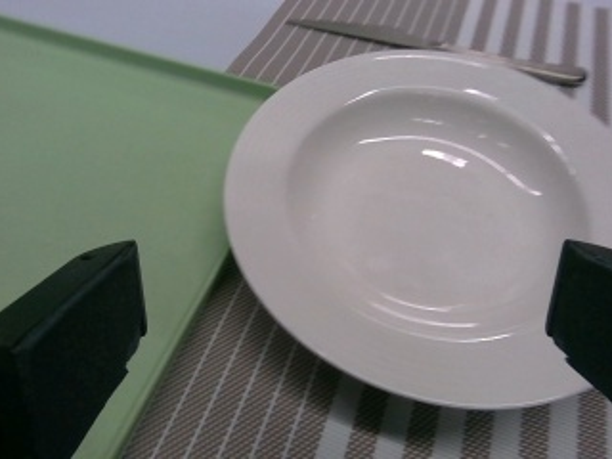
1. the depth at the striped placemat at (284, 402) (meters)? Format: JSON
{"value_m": 0.182}
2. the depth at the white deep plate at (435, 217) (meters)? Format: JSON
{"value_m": 0.230}
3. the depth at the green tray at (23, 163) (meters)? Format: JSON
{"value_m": 0.258}
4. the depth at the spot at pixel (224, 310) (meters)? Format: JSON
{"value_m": 0.207}
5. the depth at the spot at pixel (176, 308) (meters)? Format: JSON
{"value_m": 0.206}
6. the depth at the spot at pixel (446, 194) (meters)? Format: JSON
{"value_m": 0.238}
